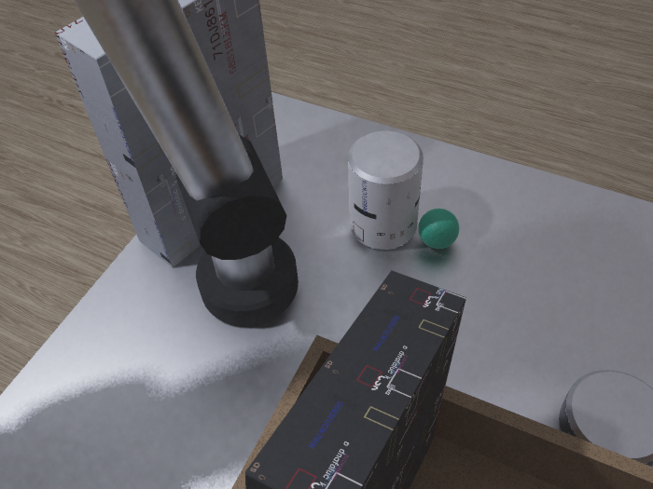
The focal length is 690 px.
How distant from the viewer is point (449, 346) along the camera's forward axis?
47.3 cm

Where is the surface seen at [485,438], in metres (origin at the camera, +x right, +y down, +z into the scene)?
(0.130, 0.159, 0.567)

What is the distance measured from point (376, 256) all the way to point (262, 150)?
0.558 ft

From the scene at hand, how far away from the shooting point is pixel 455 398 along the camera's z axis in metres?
0.549

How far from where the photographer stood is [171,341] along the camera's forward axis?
0.680 m

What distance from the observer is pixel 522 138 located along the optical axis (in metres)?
1.809

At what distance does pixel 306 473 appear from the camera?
355 mm

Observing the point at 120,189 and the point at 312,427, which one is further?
the point at 120,189

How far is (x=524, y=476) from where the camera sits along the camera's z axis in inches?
22.86

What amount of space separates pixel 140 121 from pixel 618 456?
1.534 feet

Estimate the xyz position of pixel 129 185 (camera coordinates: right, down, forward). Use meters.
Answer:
(-0.192, -0.057, 0.663)

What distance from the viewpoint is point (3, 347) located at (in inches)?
58.06

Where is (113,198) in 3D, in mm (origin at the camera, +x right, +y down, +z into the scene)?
(-543, -116, 1737)

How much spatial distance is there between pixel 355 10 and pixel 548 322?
5.735 ft

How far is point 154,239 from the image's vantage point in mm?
717

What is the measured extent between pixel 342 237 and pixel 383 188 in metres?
0.110

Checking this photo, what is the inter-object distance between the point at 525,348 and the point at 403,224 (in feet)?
0.560

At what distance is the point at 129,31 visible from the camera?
42.6 centimetres

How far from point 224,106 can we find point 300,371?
0.732 ft
